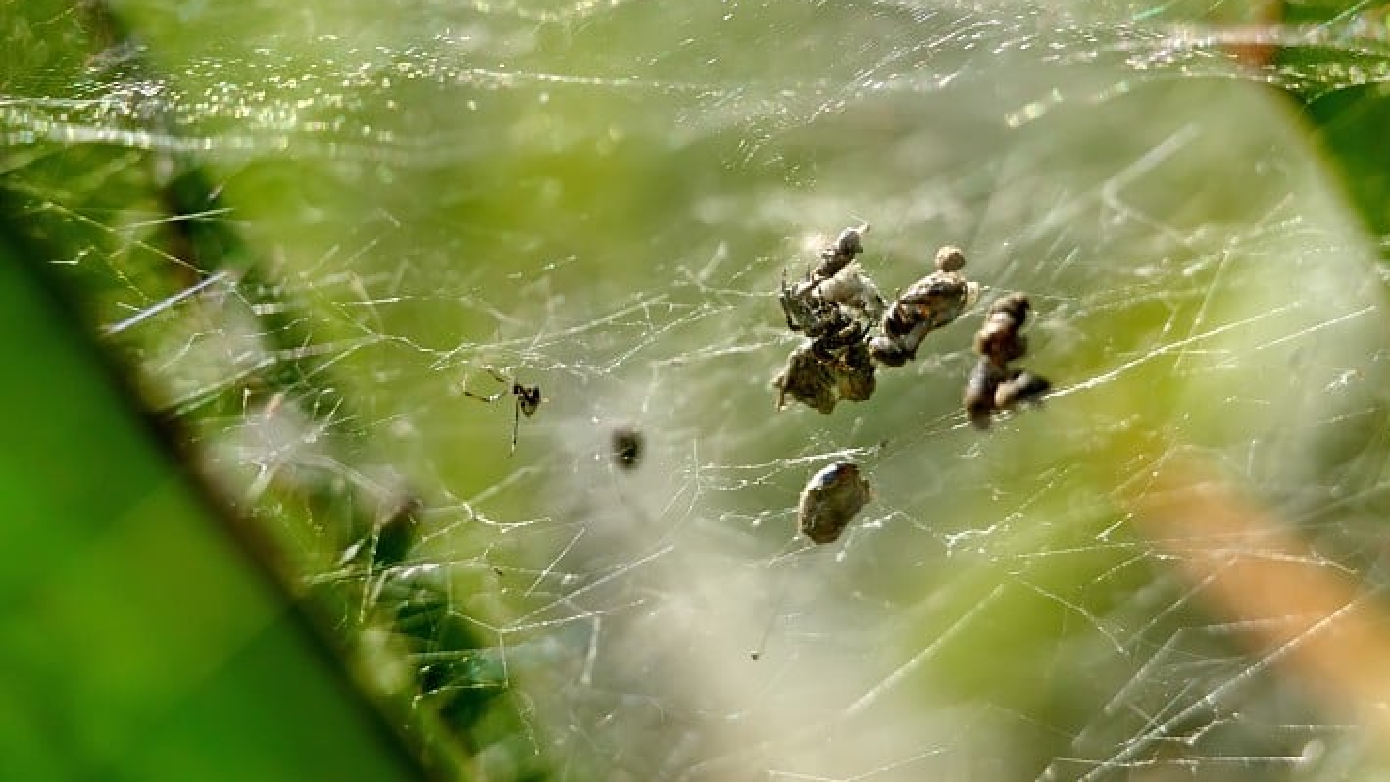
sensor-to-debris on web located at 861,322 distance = 13.3cm
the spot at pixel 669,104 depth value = 13.6cm
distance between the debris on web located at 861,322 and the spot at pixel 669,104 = 2.0cm
